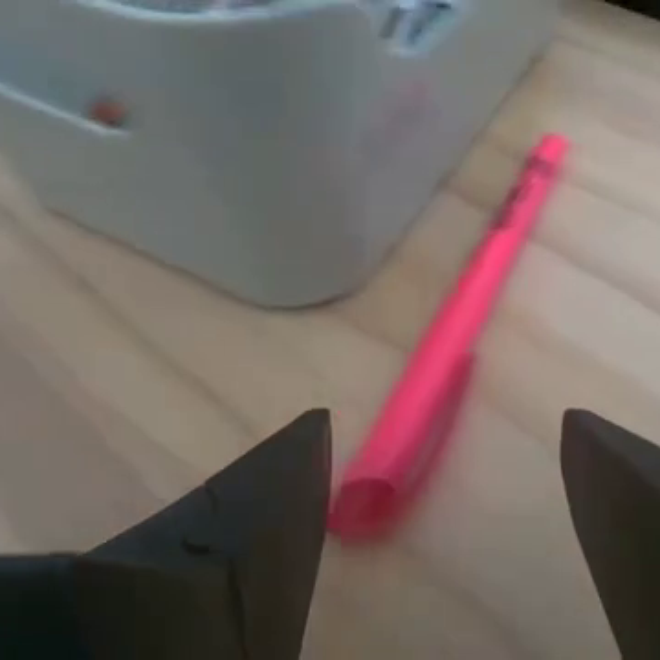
Operator: Fingertips: closer than 9 centimetres to the pink marker at (459, 330)? (yes/no)
Robot: yes
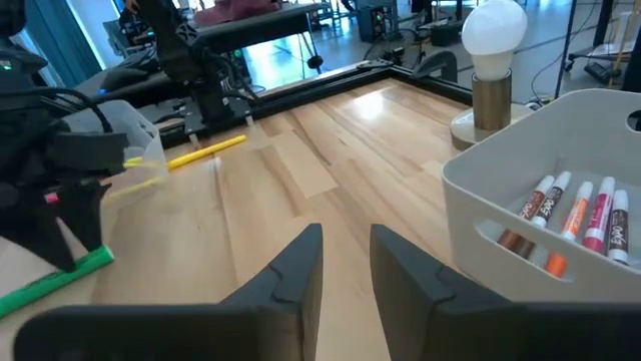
Operator: Fingertips: closer than 70 centimetres to the white bulb at (493, 28)? (yes/no)
Robot: yes
